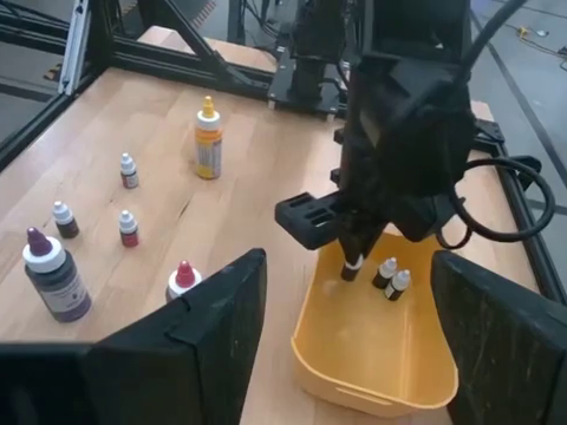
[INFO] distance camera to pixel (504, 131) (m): 2.486
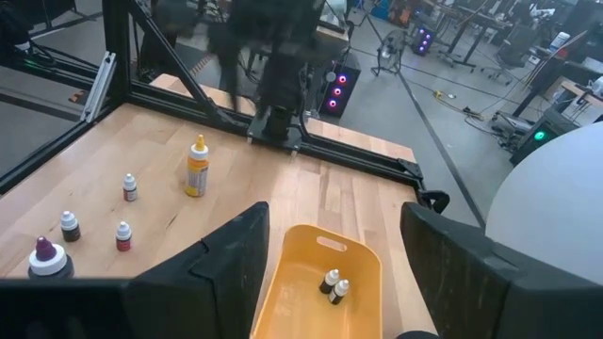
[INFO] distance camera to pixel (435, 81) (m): 4.656
